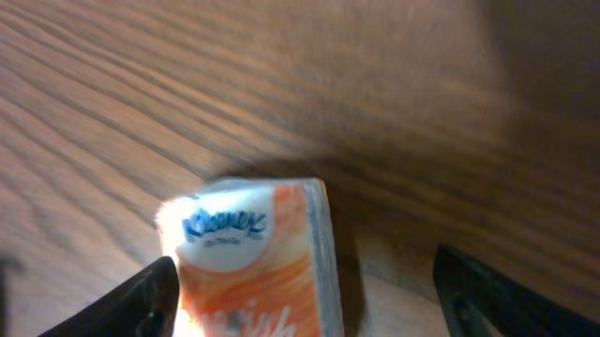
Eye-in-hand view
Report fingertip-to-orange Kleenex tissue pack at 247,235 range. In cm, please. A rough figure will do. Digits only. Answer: 2
